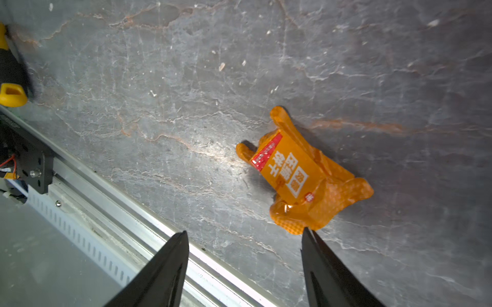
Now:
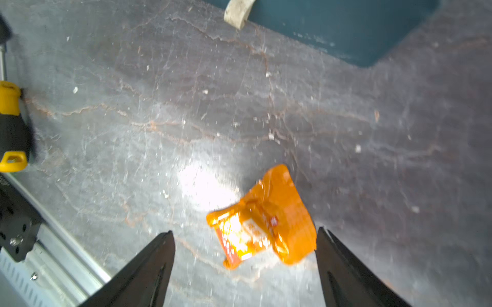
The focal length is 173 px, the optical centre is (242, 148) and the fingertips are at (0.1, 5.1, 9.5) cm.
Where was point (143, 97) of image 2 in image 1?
out of view
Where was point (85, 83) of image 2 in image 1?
out of view
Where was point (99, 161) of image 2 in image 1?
[88, 78]
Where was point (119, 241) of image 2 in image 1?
[120, 154]
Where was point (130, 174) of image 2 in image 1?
[117, 81]
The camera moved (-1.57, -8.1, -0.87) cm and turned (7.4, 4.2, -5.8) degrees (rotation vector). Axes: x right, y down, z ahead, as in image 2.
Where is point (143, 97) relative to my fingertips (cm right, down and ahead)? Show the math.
In image 1: out of view, so can't triangulate
Depth ≈ 18.0 cm
Right of the camera ≈ -10.3 cm
Down from the camera ≈ -5.0 cm
Offset = (right, down, depth) - fingertips = (-10.3, -5.0, 18.0) - (0.1, 5.1, 9.5) = (-10.4, -10.1, 8.5) cm
Is that point where the fingertips would close? no
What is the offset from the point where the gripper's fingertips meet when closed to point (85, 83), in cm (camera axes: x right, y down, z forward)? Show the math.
In image 1: out of view, so can't triangulate
Depth ≈ 20.2 cm
Right of the camera ≈ -18.4 cm
Down from the camera ≈ -7.2 cm
Offset = (right, down, depth) - fingertips = (-18.4, -7.2, 20.2) - (0.1, 5.1, 9.5) = (-18.5, -12.3, 10.7) cm
Is that point where the fingertips would close? no
